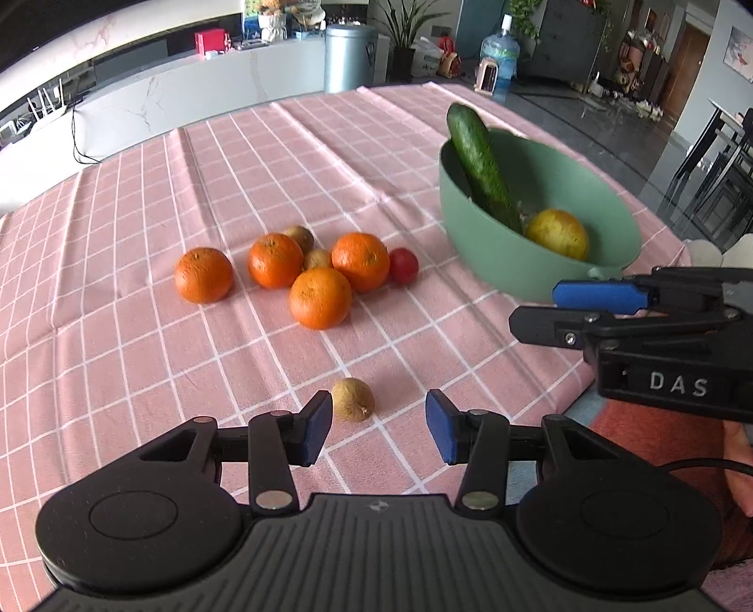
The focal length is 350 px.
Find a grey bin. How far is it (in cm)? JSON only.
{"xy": [348, 45], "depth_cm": 124.7}
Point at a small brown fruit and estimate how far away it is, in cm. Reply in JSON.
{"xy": [354, 404], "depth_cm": 20.8}
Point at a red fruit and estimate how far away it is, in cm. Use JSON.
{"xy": [404, 264], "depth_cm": 27.3}
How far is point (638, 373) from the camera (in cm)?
9.3
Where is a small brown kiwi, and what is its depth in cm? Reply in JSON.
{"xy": [317, 258], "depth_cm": 26.3}
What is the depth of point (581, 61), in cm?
228.0
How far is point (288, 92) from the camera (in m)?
1.493
